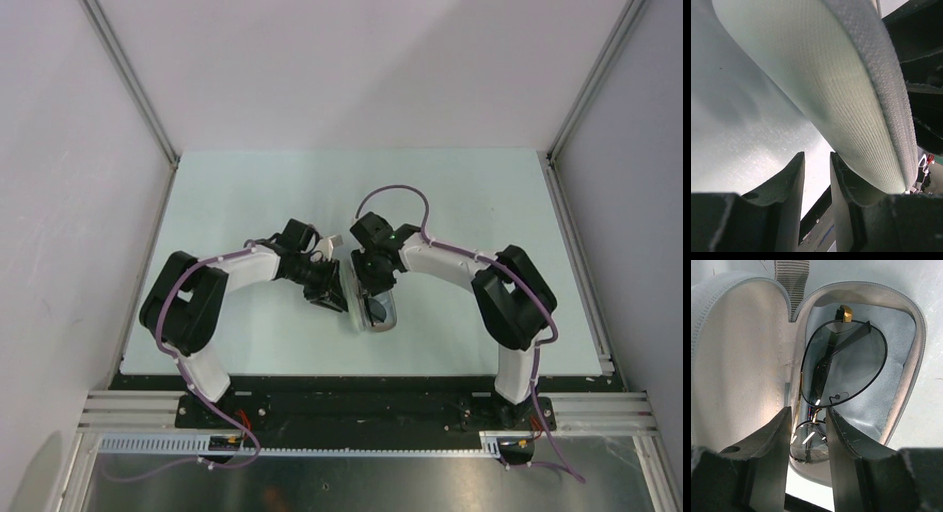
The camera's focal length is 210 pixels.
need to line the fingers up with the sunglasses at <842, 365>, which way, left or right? right
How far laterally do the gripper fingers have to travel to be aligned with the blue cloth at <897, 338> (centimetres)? right: 6.0
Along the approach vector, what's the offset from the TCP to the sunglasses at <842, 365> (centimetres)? 2.3
